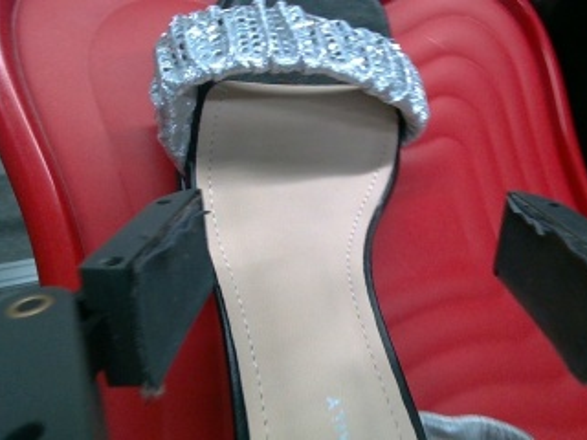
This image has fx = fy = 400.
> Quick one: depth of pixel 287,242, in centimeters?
12.8 centimeters
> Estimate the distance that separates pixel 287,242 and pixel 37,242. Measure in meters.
0.076 meters
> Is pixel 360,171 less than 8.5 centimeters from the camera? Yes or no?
no
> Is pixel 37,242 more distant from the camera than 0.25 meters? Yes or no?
no
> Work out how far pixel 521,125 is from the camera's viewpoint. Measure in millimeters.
215 millimeters
